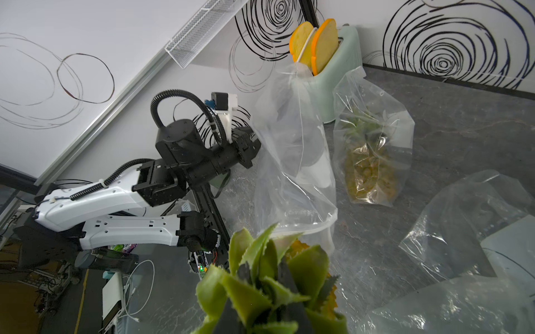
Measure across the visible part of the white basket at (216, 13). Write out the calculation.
Physical size ≈ 8.1 cm
Edges: (194, 15), (215, 34)
Size in the image = sqrt((215 - 194)^2 + (34 - 15)^2) = 28 px
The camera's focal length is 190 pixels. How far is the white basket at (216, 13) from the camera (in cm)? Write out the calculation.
Depth = focal length * physical size / size in the image = 190 * 8.1 / 28 = 55.0 cm
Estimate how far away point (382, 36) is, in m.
0.564
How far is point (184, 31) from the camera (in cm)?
53.0
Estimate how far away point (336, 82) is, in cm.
51.7
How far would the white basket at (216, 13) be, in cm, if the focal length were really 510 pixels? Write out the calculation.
Depth = focal length * physical size / size in the image = 510 * 8.1 / 28 = 147.5 cm
